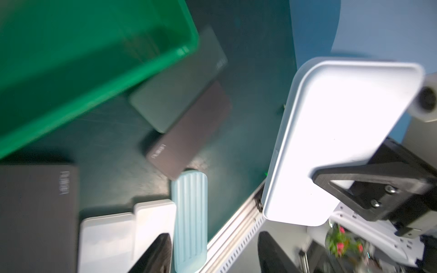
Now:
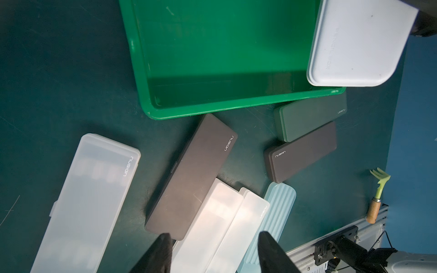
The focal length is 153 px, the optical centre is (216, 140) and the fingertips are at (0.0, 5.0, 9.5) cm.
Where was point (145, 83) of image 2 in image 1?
out of view
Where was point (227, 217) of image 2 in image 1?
[126, 248]
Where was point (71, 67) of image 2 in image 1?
out of view
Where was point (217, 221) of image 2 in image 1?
[113, 260]
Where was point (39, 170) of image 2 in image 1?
out of view
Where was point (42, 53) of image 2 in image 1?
out of view
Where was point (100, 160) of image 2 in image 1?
out of view
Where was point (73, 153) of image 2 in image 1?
out of view
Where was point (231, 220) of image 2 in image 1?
[132, 247]
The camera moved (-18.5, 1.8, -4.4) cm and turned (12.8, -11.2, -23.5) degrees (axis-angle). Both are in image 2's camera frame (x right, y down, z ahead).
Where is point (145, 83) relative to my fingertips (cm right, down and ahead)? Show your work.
Same point in image 1: out of view, so can't triangulate
Depth ≈ 16.6 cm
Right of the camera ≈ -7.8 cm
Down from the camera ≈ -5.9 cm
Offset = (right, down, depth) − fingertips = (-7.8, -5.9, 16.6) − (0.0, 5.0, 9.5) = (-7.8, -10.9, 7.1) cm
Between the fingers? no
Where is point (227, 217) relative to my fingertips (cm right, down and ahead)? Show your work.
Same point in image 1: (126, 248)
Lens distortion: small
Corrected for the turn = (126, 248) rotated by (-12.8, 11.2, 23.5) degrees = (109, 245)
Disparity in x = 109 − 227 = -118 px
Pixels from centre = 109 − 216 = -107 px
Depth = (focal length × move right − pixels from centre × move ahead) / disparity = (153 × (-18.5) − (-107) × (-4.4)) / (-118) = (-2830.5 − 470.8) / (-118) = -3301.3 / (-118) = 28.0 cm
Right of the camera ≈ 2.1 cm
Down from the camera ≈ 13.1 cm
Offset = (right, down, depth) − fingertips = (2.1, 13.1, 28.0) − (0.0, 5.0, 9.5) = (2.1, 8.1, 18.5) cm
Between the fingers? no
